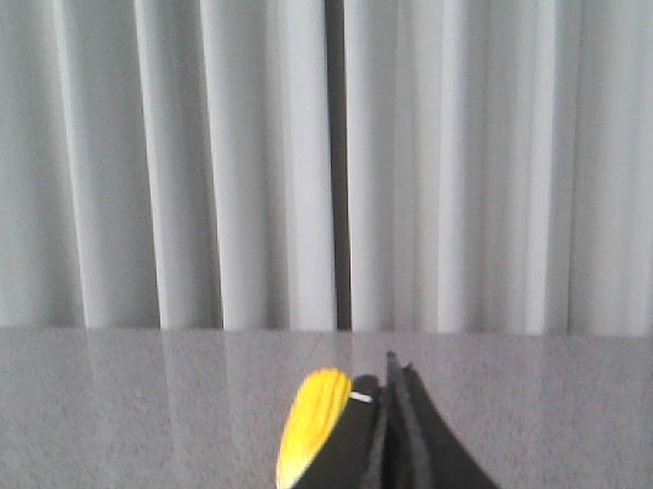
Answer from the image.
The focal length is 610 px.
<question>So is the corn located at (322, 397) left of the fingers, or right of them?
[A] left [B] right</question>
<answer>A</answer>
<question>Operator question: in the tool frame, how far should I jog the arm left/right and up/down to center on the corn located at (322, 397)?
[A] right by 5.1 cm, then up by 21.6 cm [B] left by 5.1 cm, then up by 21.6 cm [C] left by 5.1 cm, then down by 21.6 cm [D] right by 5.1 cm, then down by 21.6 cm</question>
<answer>C</answer>
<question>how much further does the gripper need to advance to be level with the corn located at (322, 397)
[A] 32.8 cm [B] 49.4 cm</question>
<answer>A</answer>
